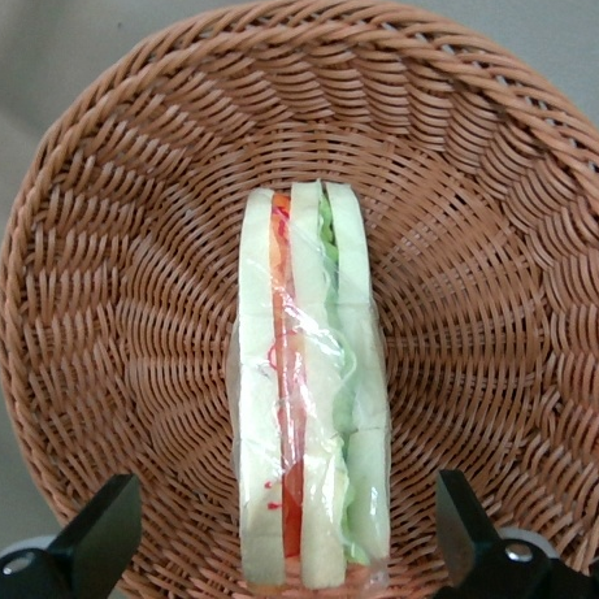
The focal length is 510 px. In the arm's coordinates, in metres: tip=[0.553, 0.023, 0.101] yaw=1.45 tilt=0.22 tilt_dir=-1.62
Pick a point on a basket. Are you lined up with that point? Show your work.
Basket: at (526, 300)
Where the gripper would land: (284, 456)
Offset right in the picture: about 0.087 m
Offset up in the picture: about 0.037 m
Picture right, in the arm's axes = (cos(yaw), sin(yaw)) = (cos(1.45), sin(1.45)) = (0.121, 0.993)
Picture up, in the arm's axes = (-sin(yaw), cos(yaw)) = (-0.993, 0.121)
Move = offset right * picture right + offset up * picture up = 0.087 * (0.121, 0.993) + 0.037 * (-0.993, 0.121) = (-0.026, 0.091) m
Goal = tip + move = (0.553, 0.023) + (-0.026, 0.091) = (0.527, 0.114) m
Distance to move = sqrt((-0.026)^2 + 0.091^2) = 0.095 m
Lined up (within 0.02 m)? 0.095 >= 0.02, so no
